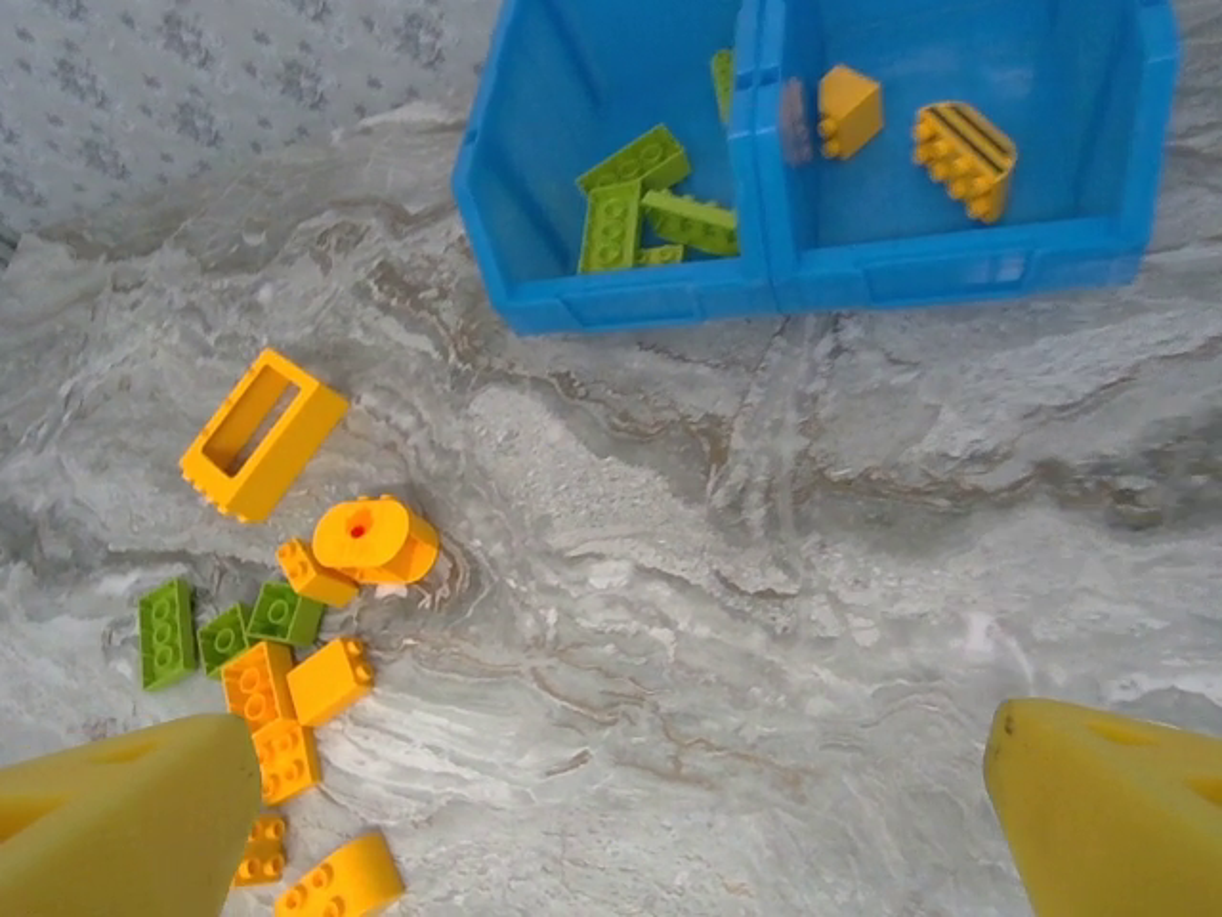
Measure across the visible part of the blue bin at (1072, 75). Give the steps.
True size ≈ 30.4 cm
Edge pixels: (455, 167), (1159, 167)
Apparent size = 1159 - 455 = 704 px
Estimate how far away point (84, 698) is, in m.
0.474
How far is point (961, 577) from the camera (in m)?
0.322
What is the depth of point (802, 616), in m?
0.339
